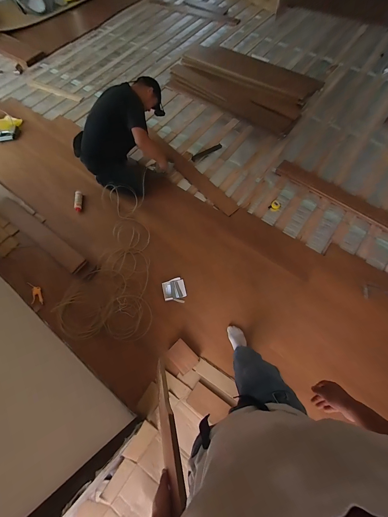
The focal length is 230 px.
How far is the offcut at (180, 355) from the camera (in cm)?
140.4
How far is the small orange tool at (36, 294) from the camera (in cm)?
161.9
